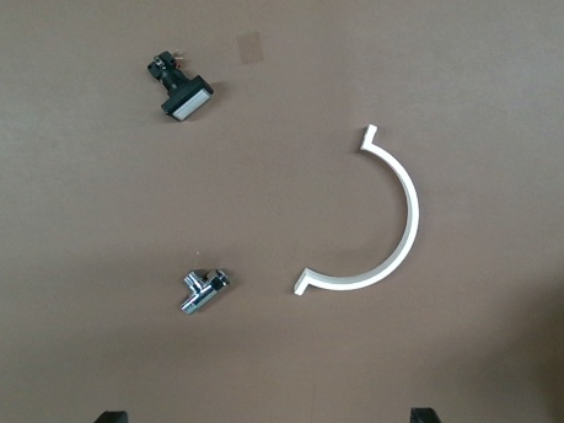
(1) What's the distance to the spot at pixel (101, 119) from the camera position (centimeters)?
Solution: 52.1 centimeters
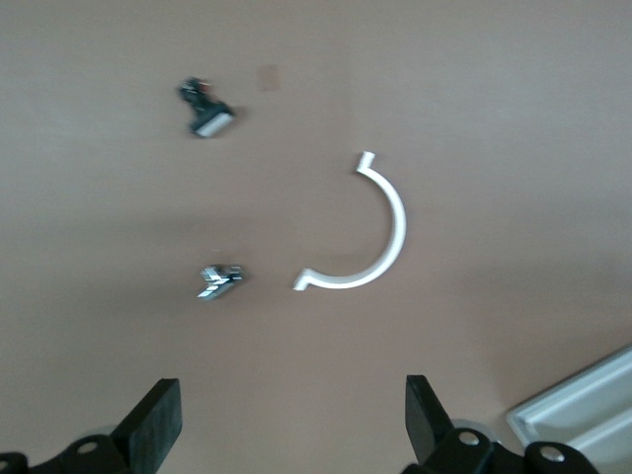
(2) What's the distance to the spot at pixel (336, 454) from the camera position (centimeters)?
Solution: 57.4 centimeters
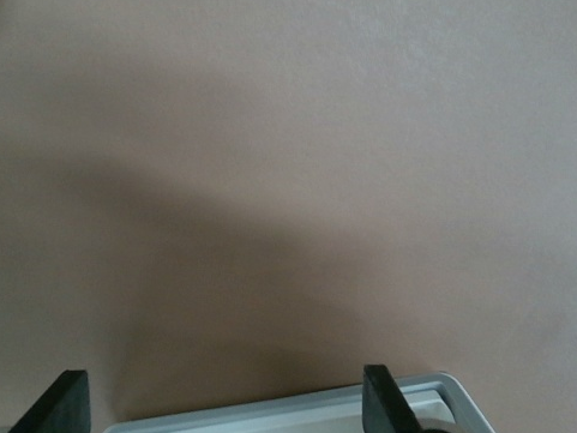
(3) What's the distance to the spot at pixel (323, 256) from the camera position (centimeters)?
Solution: 33.8 centimeters
